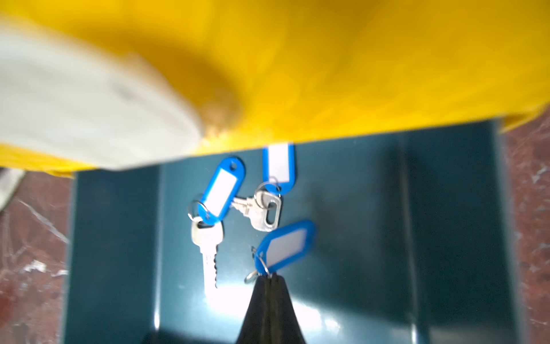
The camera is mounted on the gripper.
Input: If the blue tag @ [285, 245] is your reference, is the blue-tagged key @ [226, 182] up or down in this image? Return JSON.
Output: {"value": "up"}
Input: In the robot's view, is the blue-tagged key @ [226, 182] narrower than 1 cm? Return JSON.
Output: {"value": false}
